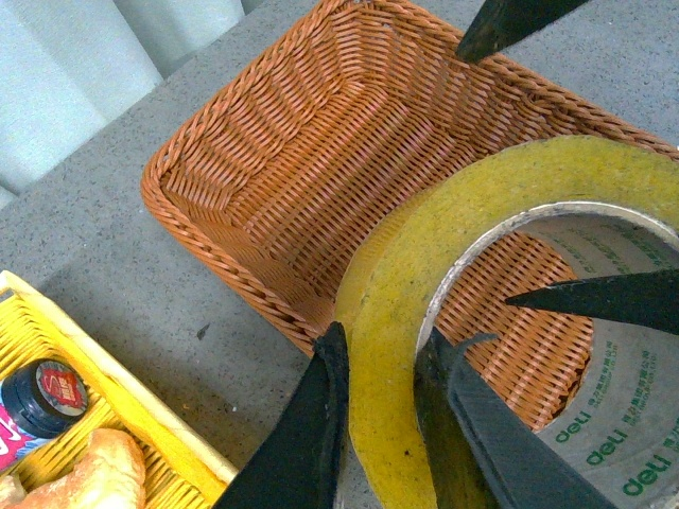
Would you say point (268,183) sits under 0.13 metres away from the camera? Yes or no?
No.

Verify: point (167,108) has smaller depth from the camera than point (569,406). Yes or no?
No.

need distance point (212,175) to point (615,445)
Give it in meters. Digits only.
0.285

